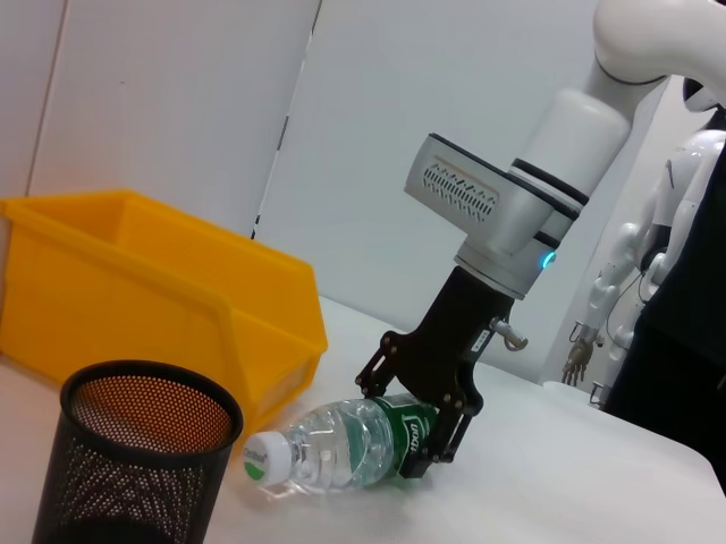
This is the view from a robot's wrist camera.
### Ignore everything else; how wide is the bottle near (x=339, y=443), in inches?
2.2

